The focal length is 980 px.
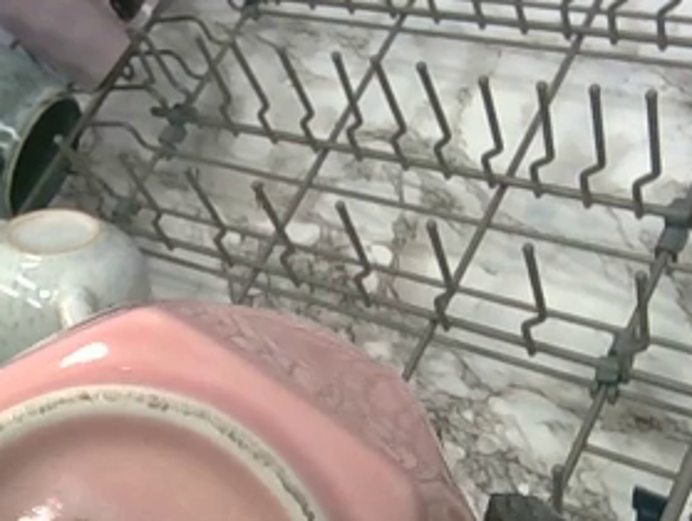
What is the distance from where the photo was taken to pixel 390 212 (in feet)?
1.889

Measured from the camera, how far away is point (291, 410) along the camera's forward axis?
98 millimetres

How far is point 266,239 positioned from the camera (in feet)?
1.894

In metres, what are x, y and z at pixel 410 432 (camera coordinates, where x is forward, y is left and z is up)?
(0.115, -0.008, -0.020)

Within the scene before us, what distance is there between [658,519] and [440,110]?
12.29 inches

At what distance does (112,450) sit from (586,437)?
40.1 centimetres

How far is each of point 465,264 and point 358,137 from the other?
0.426 ft

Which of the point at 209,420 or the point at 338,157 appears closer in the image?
the point at 209,420

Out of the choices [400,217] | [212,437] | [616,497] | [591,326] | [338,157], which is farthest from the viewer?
[338,157]

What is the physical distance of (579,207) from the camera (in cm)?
53.6

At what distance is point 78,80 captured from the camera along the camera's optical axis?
0.579 meters

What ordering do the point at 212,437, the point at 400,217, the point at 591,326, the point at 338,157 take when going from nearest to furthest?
1. the point at 212,437
2. the point at 591,326
3. the point at 400,217
4. the point at 338,157

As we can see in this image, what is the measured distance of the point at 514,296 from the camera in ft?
1.696

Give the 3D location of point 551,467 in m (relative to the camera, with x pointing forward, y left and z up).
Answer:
(0.461, -0.097, -0.098)

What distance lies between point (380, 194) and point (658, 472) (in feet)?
0.779

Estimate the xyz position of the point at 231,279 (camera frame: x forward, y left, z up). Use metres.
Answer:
(0.564, 0.066, -0.011)

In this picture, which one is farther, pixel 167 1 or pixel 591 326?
pixel 167 1

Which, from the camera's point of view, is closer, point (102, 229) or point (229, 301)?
point (102, 229)

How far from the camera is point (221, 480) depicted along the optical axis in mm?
91

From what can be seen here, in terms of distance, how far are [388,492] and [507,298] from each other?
0.427 metres

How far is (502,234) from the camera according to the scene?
541 mm

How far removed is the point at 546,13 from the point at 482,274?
19.0 centimetres

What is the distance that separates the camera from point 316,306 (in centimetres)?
54.6
